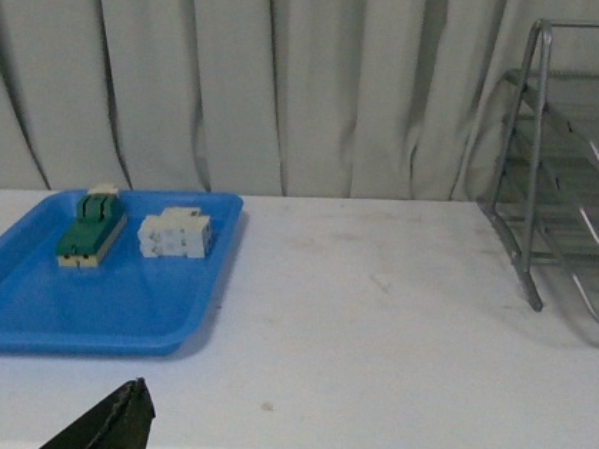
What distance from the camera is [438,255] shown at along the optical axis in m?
0.671

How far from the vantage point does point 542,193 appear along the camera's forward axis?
2.359 ft

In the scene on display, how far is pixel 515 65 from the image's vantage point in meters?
0.682

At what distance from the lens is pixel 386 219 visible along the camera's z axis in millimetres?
761

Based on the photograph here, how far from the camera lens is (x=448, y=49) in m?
0.675

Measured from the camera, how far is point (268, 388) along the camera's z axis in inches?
18.60

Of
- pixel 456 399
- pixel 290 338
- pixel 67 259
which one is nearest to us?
pixel 456 399

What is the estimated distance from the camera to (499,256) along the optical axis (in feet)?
2.187

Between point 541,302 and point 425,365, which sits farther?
point 541,302

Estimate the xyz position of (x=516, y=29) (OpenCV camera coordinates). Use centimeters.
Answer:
(24.9, -22.3, 65.9)

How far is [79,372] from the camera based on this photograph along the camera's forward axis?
49.4cm

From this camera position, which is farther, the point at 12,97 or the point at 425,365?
the point at 12,97

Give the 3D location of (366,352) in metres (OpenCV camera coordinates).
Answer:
(0.061, 0.117, 0.511)

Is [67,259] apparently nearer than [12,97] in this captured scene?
Yes

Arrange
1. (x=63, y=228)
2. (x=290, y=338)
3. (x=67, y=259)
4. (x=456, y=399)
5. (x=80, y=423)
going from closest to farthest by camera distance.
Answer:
(x=80, y=423), (x=456, y=399), (x=290, y=338), (x=67, y=259), (x=63, y=228)

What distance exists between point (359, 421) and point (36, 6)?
0.596 meters

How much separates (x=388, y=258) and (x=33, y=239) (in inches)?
16.50

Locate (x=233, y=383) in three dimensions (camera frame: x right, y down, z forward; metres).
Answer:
(-0.055, 0.135, 0.476)

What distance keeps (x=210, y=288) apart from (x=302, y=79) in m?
0.296

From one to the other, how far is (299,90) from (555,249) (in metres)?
0.353

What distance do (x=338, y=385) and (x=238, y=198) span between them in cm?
33.6

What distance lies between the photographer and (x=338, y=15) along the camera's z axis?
2.232ft

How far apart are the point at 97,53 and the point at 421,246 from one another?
0.456 m
